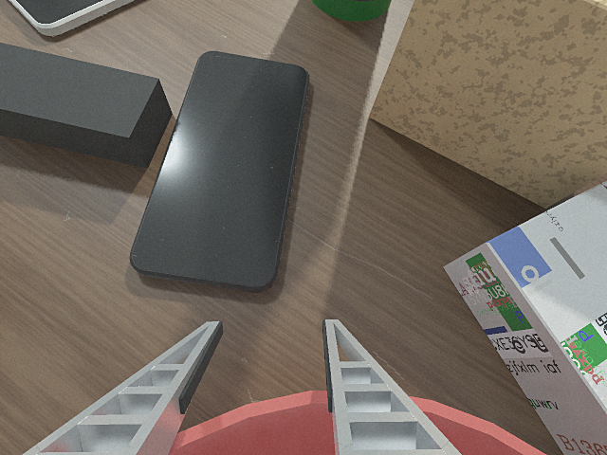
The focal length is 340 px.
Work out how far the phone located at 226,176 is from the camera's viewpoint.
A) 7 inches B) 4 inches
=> A)
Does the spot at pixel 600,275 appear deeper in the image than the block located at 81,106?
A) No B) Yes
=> A)
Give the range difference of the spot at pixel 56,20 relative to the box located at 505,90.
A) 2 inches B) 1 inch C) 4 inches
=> A)
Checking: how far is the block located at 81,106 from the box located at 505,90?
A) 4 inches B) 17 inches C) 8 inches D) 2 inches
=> C)
